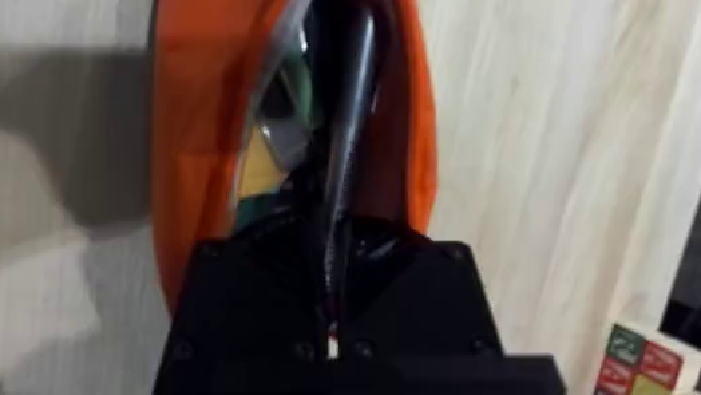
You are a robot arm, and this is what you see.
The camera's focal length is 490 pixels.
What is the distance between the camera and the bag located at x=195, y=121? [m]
Maybe 0.167 m.
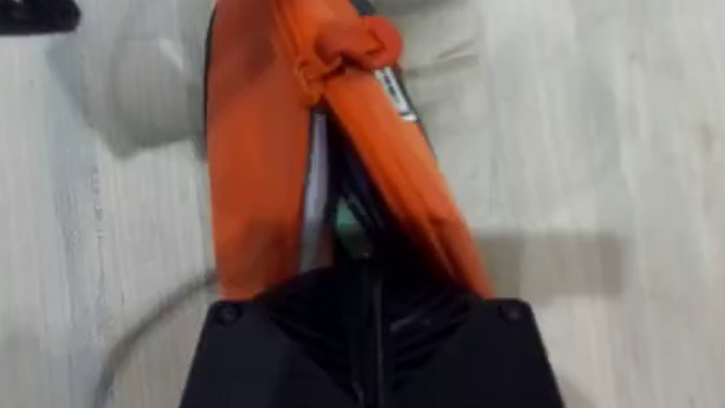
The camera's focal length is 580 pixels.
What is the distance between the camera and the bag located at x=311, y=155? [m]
Maybe 0.199 m.
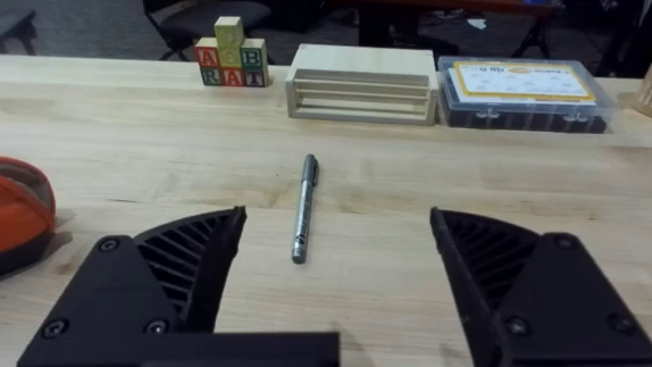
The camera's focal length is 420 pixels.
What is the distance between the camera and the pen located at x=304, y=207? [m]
Maybe 0.397 m.
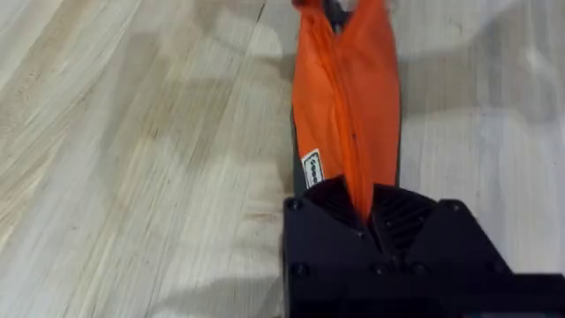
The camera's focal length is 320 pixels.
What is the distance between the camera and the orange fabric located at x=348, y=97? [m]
Maybe 0.194 m.
